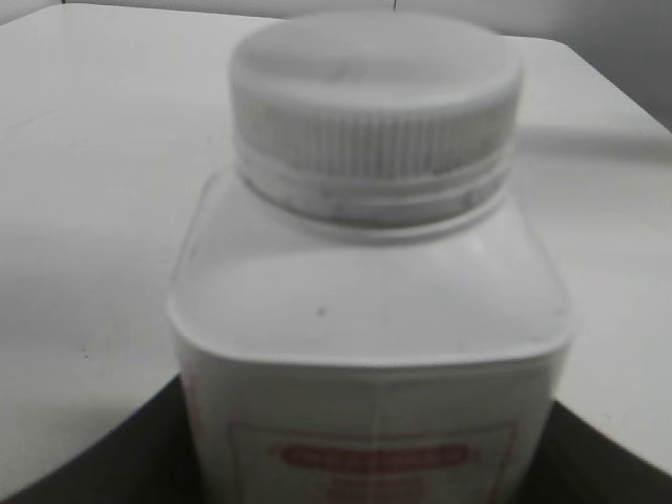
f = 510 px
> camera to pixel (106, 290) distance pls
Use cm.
That's 20.9 cm.
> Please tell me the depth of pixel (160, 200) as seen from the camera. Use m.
0.266 m or so.
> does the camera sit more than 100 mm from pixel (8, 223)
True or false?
True.
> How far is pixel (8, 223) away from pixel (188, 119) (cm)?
I get 14.0 cm.
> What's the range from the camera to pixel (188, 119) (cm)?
That's 35.0 cm.
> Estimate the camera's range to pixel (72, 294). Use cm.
Around 20.6 cm.
